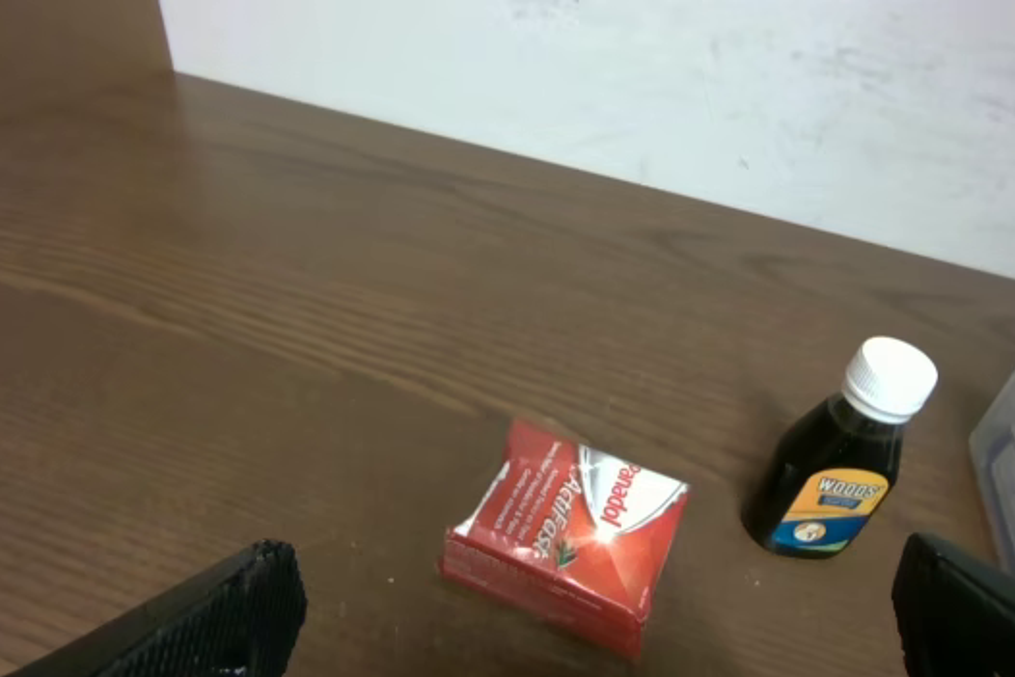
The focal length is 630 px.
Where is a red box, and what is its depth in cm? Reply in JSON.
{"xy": [564, 531], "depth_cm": 24.7}
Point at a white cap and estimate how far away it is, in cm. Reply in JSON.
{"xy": [892, 379], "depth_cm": 23.3}
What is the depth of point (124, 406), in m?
0.304
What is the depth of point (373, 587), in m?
0.253
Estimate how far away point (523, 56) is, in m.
0.567
